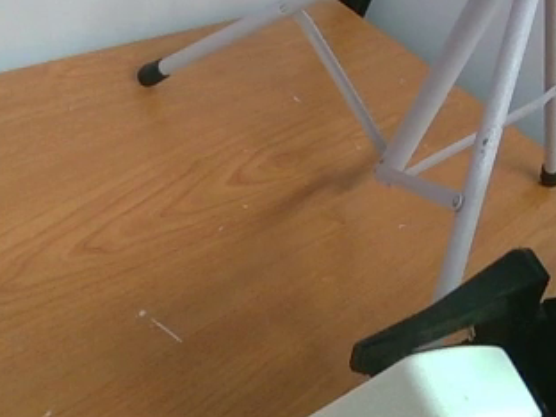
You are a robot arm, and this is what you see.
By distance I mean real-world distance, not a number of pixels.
What's the distance between point <282, 302> and point <163, 376>?
about 10.8 centimeters
Point <43, 63> or point <84, 195>: which one is nearer the camera?
point <84, 195>
I wonder if point <282, 302> is further away from the camera than point <225, 116>.
no
Can you tell how far point <471, 405> is from the camera?
about 20.0 centimeters
Can you estimate how far point <225, 116> is from point <84, 195>?
about 16.9 centimeters
Report the depth value at point <91, 314>.
about 41.8 centimeters
Give me the depth of point <163, 376>.
about 40.2 centimeters
How far is point <471, 405> away from point <43, 63>?
about 49.8 centimeters
